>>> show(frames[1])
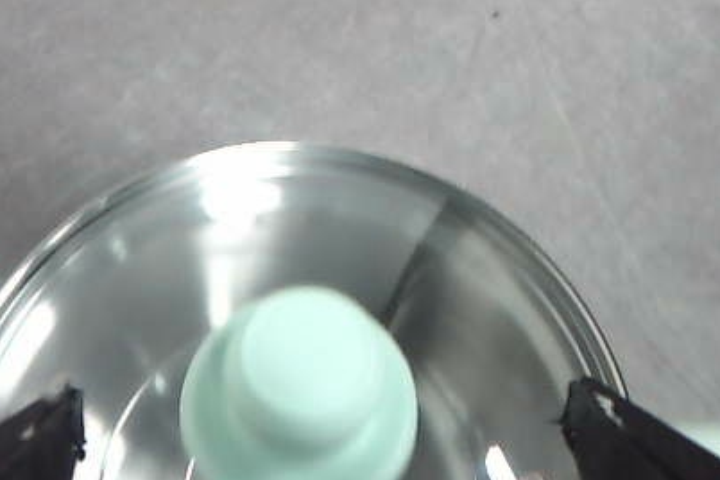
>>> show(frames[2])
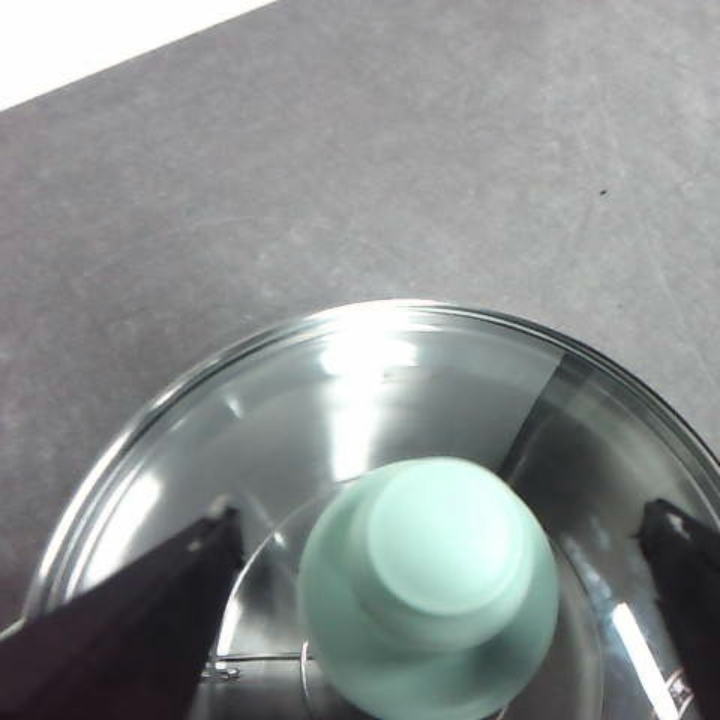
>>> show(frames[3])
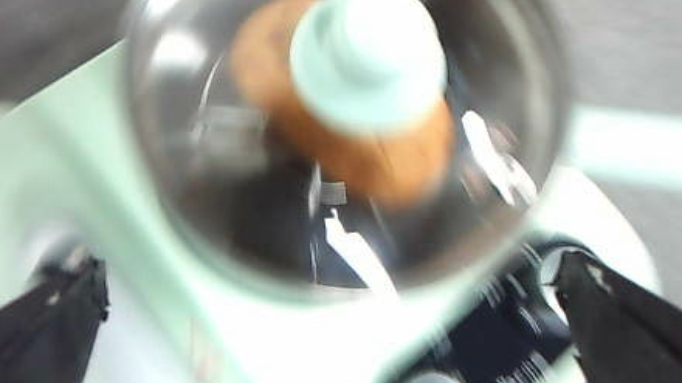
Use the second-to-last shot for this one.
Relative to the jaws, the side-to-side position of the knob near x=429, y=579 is 3 mm left.
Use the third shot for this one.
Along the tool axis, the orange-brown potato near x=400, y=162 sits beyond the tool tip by 116 mm.
